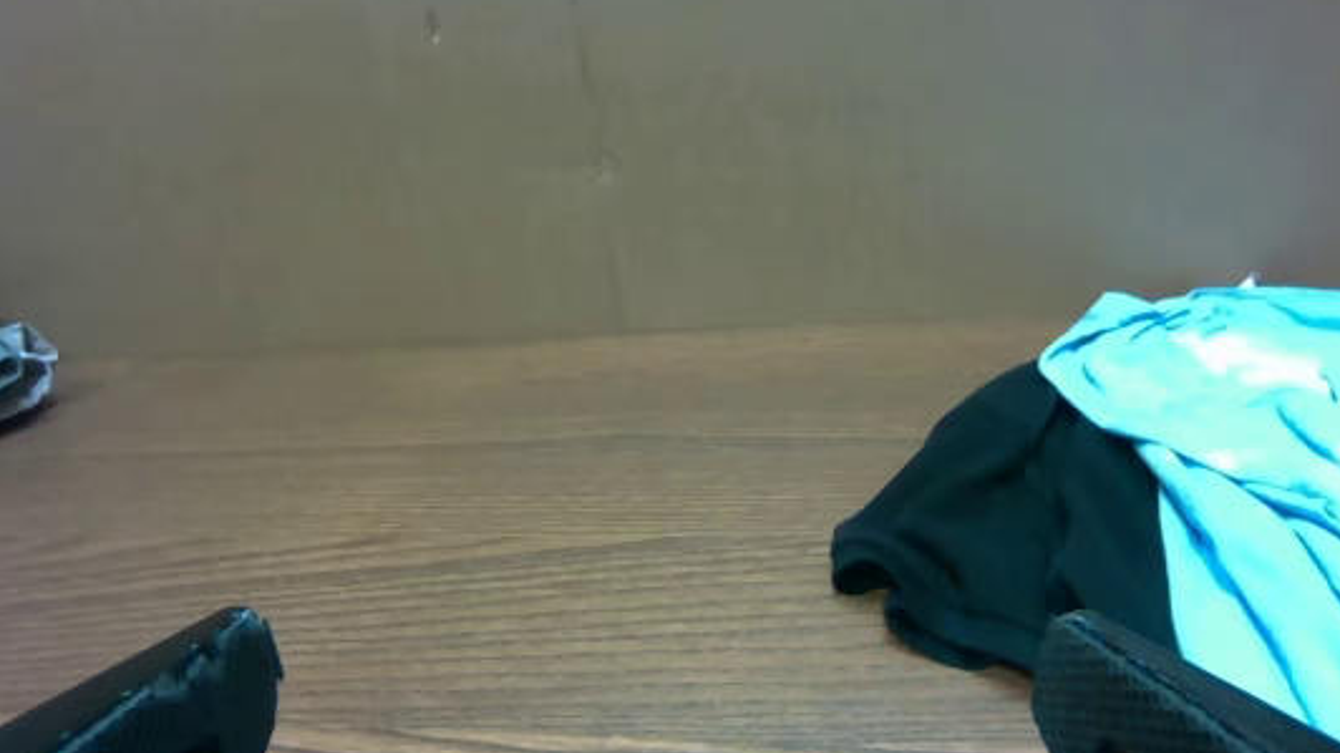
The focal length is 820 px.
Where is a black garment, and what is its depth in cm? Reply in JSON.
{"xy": [1006, 535], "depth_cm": 35.7}
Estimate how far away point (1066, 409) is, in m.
0.45
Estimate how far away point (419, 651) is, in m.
0.36
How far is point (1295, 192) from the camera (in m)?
0.55
